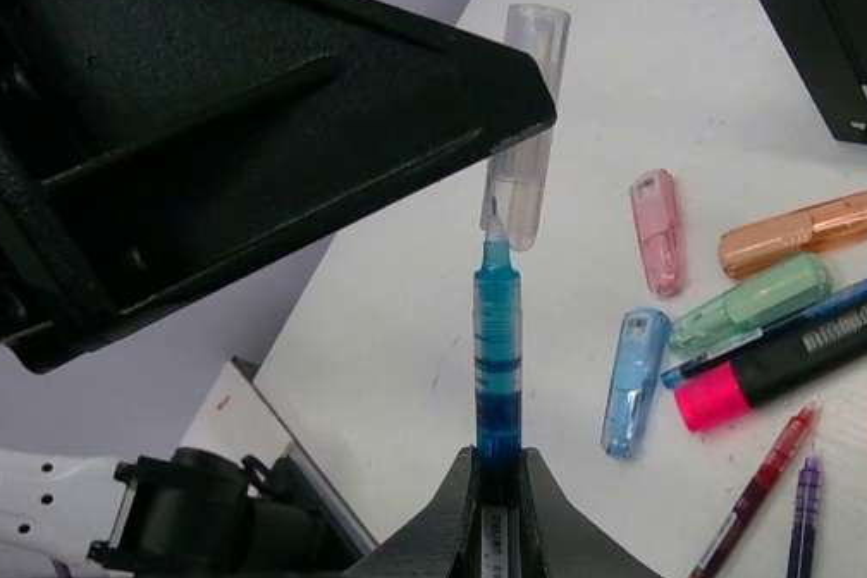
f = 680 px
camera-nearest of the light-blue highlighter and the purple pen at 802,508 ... The purple pen.
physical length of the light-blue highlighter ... 85 mm.
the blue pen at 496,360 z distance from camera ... 132 mm.
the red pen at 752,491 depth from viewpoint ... 309 mm.
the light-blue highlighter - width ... 24 mm.
